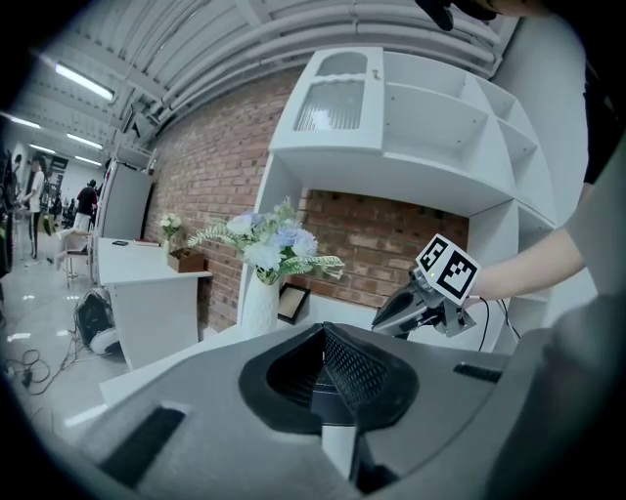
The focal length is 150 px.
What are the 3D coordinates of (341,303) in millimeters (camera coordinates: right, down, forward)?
(92, 192, 518)

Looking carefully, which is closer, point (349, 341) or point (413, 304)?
point (349, 341)

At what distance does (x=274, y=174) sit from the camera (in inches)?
15.04

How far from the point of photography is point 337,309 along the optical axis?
1.700 feet

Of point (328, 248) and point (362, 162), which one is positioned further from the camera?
point (328, 248)

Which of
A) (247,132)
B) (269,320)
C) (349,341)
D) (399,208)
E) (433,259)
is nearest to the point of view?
(349,341)

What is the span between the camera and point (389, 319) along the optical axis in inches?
8.38

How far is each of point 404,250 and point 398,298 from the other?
14.05 inches

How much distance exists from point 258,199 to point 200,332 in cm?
108.0

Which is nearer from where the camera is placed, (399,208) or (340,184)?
(340,184)

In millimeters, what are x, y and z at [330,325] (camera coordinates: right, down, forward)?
(9, 53, 97)

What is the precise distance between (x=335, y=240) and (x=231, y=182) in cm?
72.6

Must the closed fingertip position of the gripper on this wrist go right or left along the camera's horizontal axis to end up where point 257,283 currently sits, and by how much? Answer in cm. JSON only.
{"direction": "left", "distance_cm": 11.9}

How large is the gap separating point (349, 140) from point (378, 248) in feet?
1.322

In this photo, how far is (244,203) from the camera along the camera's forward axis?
738 millimetres

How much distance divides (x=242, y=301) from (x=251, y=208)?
20.94 inches

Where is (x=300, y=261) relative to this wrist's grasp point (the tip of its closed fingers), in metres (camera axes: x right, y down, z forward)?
(-0.034, -0.036, 0.129)

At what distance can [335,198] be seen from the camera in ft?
1.998

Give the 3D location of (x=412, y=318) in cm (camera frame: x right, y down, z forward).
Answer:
(14.3, 10.2, 18.7)

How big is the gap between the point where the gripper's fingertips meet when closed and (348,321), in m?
0.459

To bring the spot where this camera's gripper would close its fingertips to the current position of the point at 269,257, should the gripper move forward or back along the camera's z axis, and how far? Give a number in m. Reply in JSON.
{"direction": "forward", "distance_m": 0.112}

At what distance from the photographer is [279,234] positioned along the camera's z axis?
9.25 inches

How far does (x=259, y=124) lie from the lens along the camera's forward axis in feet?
2.462

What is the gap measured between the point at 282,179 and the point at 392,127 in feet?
1.627

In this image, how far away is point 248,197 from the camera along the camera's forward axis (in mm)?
732

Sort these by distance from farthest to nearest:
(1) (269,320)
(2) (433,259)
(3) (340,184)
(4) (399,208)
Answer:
(4) (399,208) > (3) (340,184) > (1) (269,320) > (2) (433,259)

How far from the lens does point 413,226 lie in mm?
525
